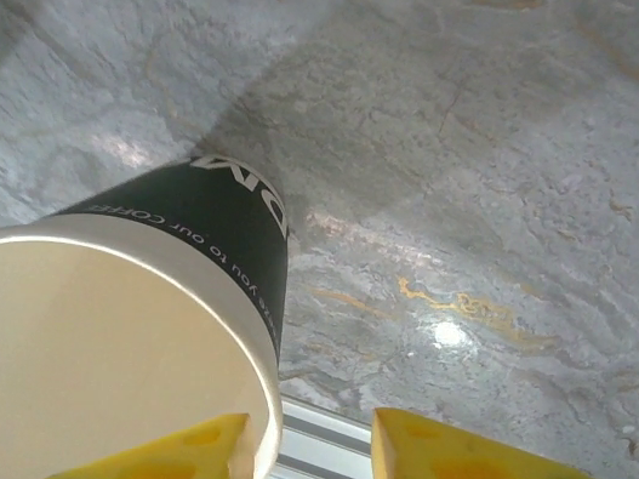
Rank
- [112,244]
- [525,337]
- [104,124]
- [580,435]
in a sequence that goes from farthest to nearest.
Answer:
[580,435] > [525,337] > [104,124] > [112,244]

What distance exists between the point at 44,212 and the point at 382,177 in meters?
0.150

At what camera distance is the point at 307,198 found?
196 millimetres

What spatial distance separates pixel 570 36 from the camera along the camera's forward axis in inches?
6.45

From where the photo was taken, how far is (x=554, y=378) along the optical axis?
8.80 inches

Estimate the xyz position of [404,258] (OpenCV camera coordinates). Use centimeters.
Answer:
(3.6, 0.8, 20.4)

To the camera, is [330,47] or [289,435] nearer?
[330,47]

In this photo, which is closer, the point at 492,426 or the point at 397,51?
the point at 397,51

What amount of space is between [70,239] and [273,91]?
0.112m

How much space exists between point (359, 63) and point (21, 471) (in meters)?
0.164

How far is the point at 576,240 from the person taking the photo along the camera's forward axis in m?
0.194

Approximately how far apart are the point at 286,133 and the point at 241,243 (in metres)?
0.075

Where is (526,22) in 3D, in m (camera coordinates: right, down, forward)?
(0.070, -0.074, 0.163)

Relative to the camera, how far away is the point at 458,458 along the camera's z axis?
0.071 m

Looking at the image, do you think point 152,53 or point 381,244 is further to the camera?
point 381,244

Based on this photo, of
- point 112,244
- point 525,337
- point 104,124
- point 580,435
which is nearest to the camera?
point 112,244

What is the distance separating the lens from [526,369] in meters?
0.223

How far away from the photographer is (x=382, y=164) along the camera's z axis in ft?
0.616

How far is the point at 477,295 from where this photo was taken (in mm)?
208

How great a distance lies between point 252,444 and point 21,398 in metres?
0.076

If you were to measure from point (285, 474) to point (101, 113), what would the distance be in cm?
21.4

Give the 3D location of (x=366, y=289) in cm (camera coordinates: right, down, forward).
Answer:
(2.1, 2.2, 21.2)

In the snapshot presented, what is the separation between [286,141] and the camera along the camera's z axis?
0.187 metres
